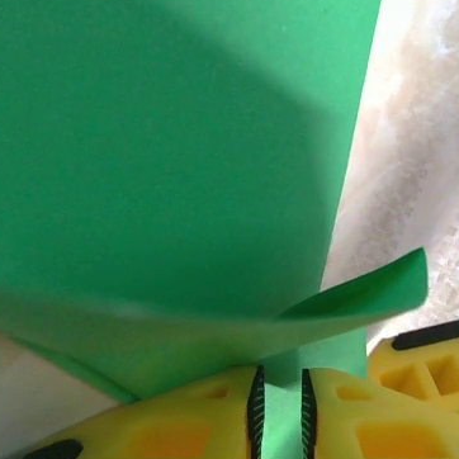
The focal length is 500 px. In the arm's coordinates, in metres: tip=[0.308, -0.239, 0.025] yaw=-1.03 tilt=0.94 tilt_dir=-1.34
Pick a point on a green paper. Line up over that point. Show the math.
Green paper: pixel (135, 90)
Spot straight below the gripper: (272, 383)
Offset right in the image ≈ -0.013 m
Offset up in the image ≈ 0.064 m
Image right, in the arm's axes = (cos(yaw), sin(yaw)) = (cos(-1.03), sin(-1.03)) = (0.515, -0.857)
Image up, in the arm's axes = (-sin(yaw), cos(yaw)) = (0.857, 0.515)
Move = offset right × image right + offset up × image up = -0.013 × (0.515, -0.857) + 0.064 × (0.857, 0.515) = (0.048, 0.044) m
New position = tip + move = (0.308, -0.239) + (0.048, 0.044) = (0.356, -0.195) m
Length of the move = √(0.048² + 0.044²) = 0.065 m
Lined up before moving (within 0.02 m)? 0.065 ≥ 0.02, so no
